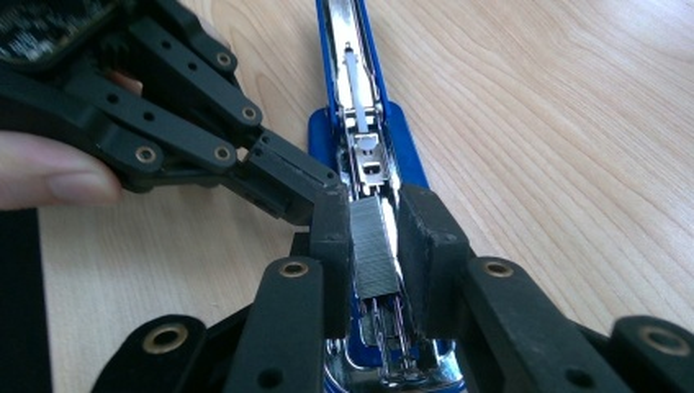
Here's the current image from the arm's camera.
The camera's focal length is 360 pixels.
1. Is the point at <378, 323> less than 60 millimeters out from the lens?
No
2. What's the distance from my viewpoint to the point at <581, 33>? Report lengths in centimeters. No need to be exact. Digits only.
22
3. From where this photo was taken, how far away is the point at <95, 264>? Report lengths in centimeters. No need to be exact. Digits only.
16
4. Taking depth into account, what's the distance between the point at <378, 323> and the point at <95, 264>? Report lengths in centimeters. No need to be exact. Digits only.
13
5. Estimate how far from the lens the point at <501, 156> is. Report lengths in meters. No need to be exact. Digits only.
0.18
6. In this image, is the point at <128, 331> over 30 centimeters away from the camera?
No
